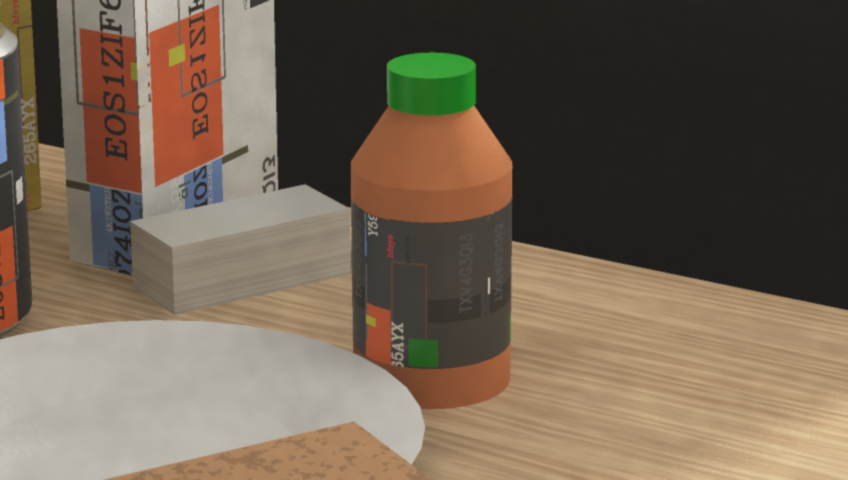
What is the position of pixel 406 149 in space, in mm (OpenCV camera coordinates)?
(-6, -30, 929)

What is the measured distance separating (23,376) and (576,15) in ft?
1.431

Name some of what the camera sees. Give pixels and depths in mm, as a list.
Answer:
- block [240,248]: 1041 mm

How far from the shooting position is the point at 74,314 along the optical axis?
103.5 centimetres

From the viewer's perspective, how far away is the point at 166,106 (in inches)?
41.69

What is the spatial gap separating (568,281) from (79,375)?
20.6 cm

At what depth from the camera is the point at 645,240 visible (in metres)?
1.323

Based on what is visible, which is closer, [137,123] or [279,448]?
[279,448]

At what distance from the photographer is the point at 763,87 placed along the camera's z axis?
1.265 meters

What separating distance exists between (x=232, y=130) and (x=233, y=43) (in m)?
0.035

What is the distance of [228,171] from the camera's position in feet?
3.621

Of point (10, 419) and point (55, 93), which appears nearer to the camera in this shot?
point (10, 419)

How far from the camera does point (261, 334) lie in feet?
3.213

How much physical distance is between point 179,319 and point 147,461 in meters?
0.133

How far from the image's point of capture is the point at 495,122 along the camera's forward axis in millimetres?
1347

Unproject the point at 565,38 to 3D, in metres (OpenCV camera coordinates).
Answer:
(0.067, -0.095, 1.312)

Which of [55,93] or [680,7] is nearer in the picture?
[680,7]

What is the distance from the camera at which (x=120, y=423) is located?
932 millimetres
